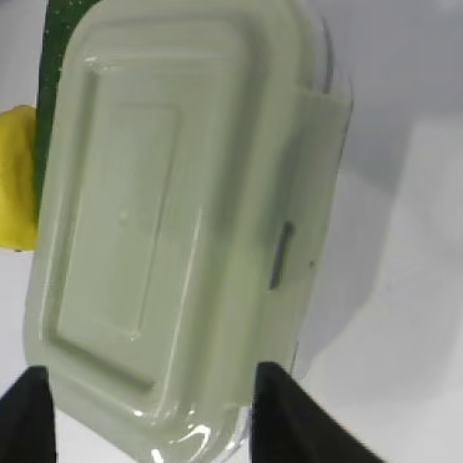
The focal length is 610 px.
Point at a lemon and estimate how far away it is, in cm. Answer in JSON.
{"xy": [3, 190], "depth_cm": 28.1}
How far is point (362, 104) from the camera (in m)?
0.195
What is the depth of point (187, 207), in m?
0.174
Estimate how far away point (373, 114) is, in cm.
19.2
